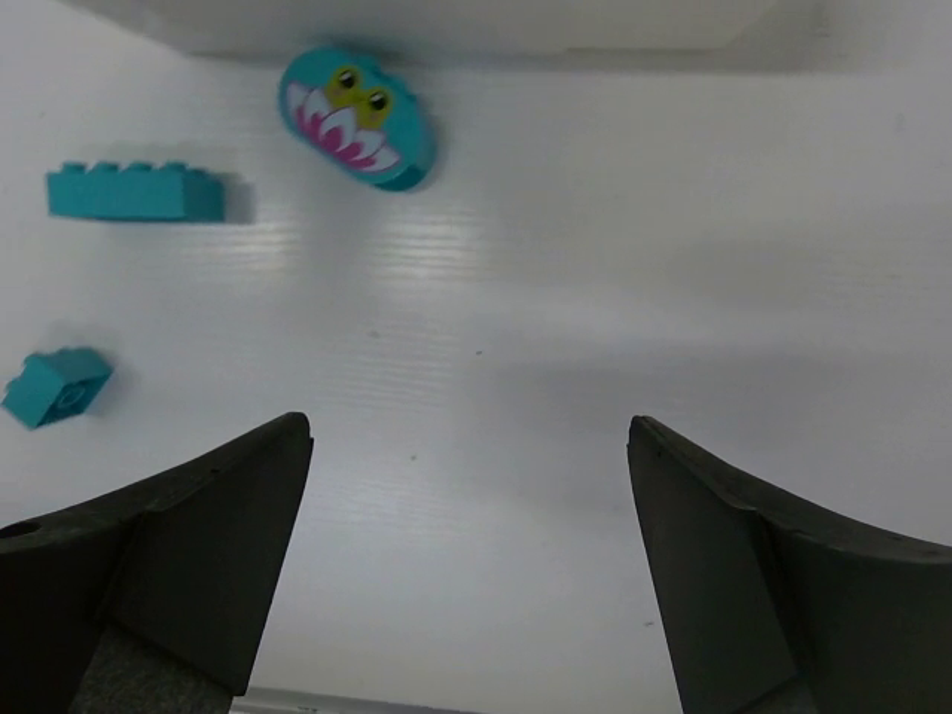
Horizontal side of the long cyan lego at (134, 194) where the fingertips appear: right
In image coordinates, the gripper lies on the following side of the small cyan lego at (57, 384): right.
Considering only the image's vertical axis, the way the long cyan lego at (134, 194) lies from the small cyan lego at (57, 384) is up.
